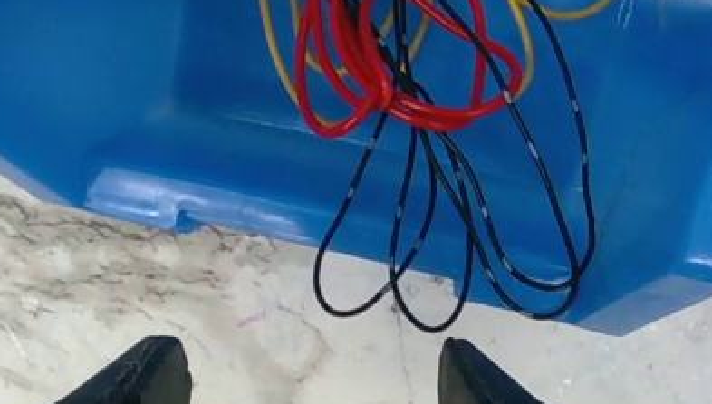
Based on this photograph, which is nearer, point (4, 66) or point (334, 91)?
point (4, 66)

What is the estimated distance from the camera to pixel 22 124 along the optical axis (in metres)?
0.17

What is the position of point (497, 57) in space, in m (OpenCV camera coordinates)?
(0.039, -0.040, 0.225)

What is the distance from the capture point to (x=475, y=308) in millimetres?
252

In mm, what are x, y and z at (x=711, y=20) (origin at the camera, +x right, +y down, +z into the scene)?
(61, -31, 137)

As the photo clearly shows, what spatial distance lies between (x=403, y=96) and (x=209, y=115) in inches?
3.10

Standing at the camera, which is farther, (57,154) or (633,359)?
(633,359)

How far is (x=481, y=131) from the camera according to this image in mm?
230

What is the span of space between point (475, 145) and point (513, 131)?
0.038 ft

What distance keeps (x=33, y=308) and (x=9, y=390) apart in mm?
38

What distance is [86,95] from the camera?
192 mm

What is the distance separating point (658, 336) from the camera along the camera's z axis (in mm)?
244

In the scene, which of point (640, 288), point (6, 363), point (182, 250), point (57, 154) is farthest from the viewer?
point (6, 363)

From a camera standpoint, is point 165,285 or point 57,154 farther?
point 165,285

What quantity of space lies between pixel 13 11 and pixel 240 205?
0.220ft

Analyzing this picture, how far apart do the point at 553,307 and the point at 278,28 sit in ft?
0.38

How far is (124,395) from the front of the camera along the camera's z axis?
0.352ft

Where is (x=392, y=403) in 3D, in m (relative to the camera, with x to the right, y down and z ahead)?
(0.012, 0.069, 0.265)

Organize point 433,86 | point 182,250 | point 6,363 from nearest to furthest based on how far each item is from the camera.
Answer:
point 433,86 < point 182,250 < point 6,363

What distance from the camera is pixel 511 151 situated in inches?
9.05

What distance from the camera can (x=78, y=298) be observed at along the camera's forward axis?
0.901 ft

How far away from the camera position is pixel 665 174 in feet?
0.47

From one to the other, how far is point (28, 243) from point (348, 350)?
11.8cm
